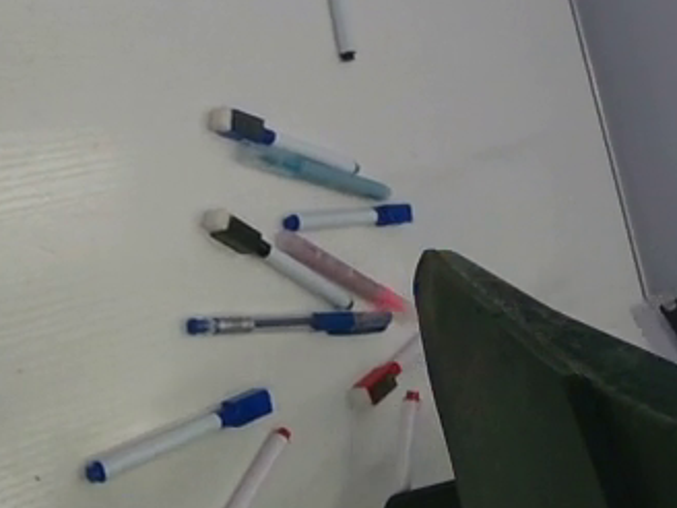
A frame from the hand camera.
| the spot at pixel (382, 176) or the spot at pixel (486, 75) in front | spot at pixel (382, 176) |
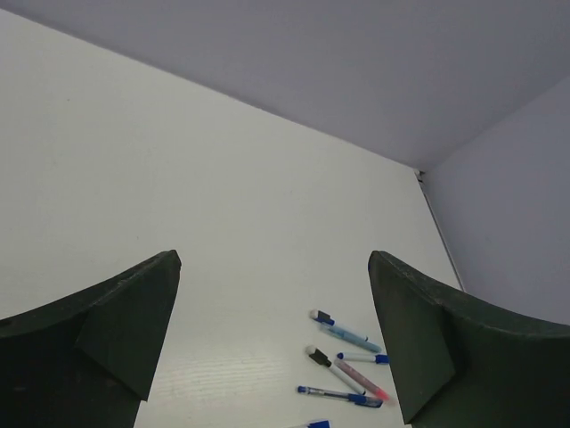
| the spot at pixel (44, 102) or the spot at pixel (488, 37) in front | spot at pixel (44, 102) |
